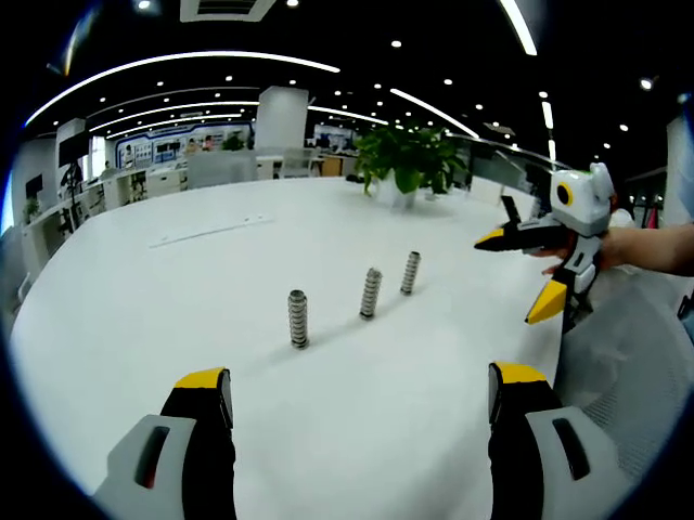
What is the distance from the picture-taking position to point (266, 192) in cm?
75.9

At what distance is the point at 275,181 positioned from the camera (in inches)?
38.62

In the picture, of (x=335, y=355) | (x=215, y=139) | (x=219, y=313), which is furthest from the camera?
(x=215, y=139)

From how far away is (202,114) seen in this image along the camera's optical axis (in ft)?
13.488

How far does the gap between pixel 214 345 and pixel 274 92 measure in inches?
225.13

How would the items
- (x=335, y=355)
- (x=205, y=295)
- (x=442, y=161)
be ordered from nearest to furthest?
(x=335, y=355)
(x=205, y=295)
(x=442, y=161)

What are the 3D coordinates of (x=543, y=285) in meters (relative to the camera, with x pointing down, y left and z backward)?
(0.046, -0.399, -0.373)

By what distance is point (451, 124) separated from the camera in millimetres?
4988

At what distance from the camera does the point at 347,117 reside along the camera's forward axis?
540.8 cm

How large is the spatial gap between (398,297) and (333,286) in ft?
0.279

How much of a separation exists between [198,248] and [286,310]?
0.234m

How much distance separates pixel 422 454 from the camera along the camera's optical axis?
117 millimetres

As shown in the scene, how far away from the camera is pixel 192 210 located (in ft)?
1.706

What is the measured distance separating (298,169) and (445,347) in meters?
3.185

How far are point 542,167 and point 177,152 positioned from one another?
9.185 metres

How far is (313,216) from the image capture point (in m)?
0.553

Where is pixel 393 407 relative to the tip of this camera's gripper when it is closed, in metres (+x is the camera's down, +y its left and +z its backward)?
(0.054, -0.025, -0.039)

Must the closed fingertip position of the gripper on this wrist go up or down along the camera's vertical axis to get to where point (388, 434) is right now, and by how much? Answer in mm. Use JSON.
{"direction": "down", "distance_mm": 65}

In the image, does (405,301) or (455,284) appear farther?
(455,284)

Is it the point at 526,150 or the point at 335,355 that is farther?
the point at 526,150

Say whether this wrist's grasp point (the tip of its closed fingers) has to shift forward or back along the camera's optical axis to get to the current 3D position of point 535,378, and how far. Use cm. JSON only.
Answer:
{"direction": "back", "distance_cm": 4.8}

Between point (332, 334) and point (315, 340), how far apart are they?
2.0cm

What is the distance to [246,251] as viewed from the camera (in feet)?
1.147

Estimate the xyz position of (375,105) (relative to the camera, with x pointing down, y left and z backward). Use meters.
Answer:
(-4.363, -0.517, -5.261)

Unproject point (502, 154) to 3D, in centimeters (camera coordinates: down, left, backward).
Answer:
(-277.0, -367.4, -449.5)

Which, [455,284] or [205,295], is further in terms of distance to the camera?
[455,284]

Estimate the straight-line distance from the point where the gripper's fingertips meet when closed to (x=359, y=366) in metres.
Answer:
0.080
